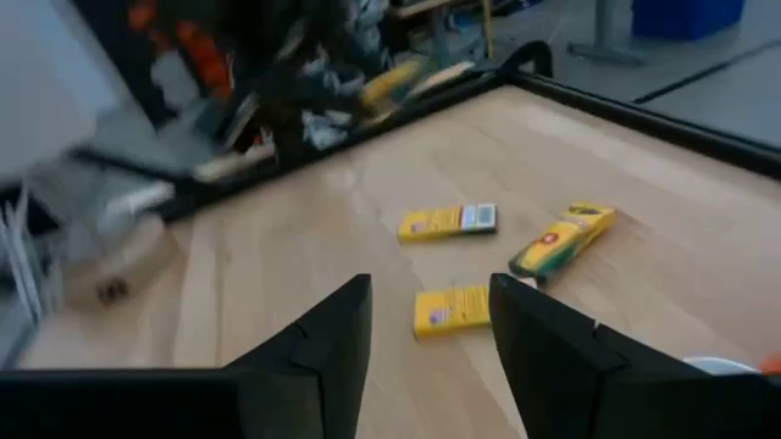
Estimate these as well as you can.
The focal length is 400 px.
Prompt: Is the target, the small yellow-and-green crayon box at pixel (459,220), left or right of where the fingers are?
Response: right

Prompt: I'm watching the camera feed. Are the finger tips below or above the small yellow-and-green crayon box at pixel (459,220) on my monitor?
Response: below

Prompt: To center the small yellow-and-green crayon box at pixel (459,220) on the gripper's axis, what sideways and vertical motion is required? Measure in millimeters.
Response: right by 55 millimeters and down by 79 millimeters

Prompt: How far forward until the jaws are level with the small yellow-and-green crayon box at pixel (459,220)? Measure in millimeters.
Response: about 268 millimeters

